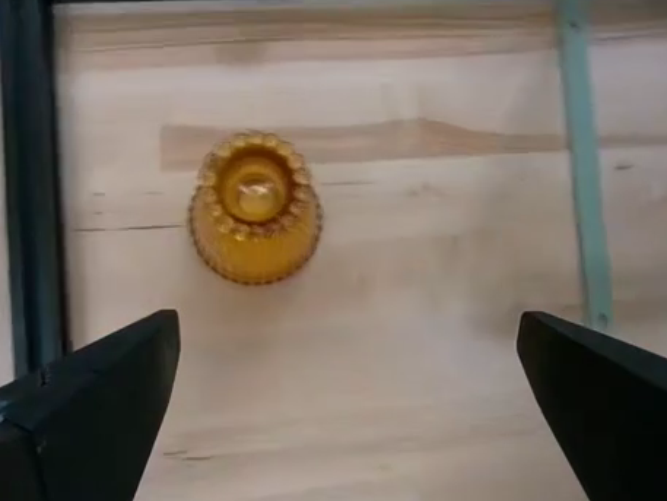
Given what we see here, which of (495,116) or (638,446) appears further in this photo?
(495,116)

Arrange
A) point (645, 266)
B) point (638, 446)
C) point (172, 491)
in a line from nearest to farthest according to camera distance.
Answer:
point (638, 446)
point (172, 491)
point (645, 266)

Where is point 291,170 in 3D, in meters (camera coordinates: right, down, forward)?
(-0.015, -0.028, 0.166)

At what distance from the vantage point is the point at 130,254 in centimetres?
23.7

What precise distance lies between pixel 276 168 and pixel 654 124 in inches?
9.85

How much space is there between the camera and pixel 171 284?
24.0cm

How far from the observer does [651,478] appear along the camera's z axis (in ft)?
0.24

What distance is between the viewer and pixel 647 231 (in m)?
0.29

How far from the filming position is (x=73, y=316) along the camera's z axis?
0.23 metres

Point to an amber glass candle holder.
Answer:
(256,206)

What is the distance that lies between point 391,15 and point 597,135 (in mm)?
139

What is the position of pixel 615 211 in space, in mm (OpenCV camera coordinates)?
(165, -23, 286)

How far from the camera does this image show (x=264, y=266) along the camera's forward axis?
21.8cm

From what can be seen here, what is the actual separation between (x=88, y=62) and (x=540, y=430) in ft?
1.03

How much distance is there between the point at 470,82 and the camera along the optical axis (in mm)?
274

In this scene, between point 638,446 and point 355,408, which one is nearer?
point 638,446

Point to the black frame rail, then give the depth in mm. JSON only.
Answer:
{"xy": [28, 180], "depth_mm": 217}

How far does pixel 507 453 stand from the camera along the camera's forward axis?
0.864ft

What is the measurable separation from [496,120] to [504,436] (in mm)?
177
